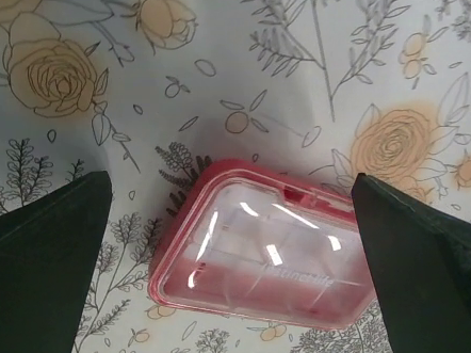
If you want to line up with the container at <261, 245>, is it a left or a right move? right
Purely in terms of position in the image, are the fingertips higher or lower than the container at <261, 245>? higher
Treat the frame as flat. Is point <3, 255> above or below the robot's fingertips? below
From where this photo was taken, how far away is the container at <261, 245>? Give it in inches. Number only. 7.6
